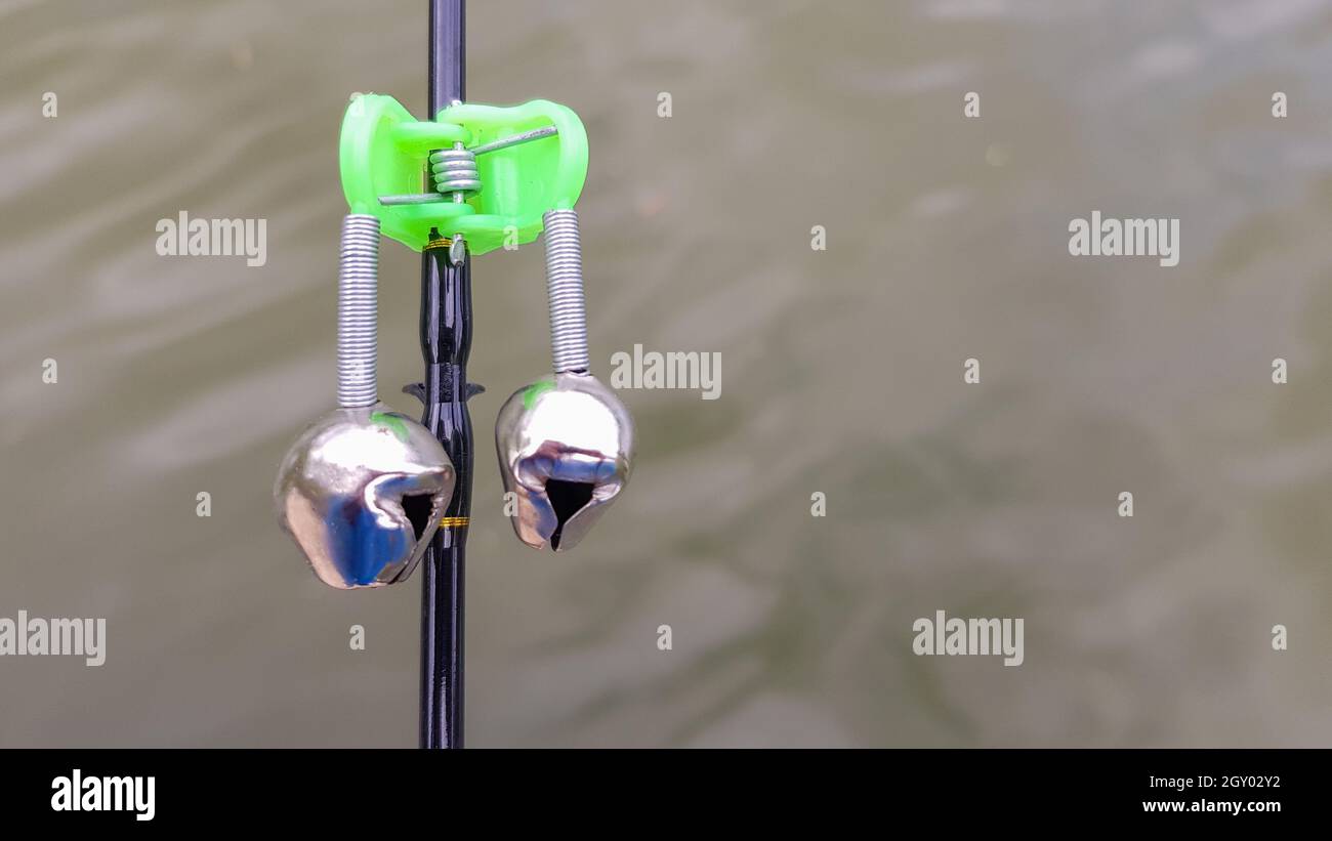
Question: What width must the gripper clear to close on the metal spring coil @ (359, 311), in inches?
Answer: 0.2 in

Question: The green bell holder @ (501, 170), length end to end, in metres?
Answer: 0.029 m

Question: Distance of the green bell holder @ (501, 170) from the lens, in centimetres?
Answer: 14.5 cm

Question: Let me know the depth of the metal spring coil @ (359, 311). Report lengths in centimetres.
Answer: 13.6 cm

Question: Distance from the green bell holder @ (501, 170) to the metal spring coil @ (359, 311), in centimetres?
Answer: 2.5 cm

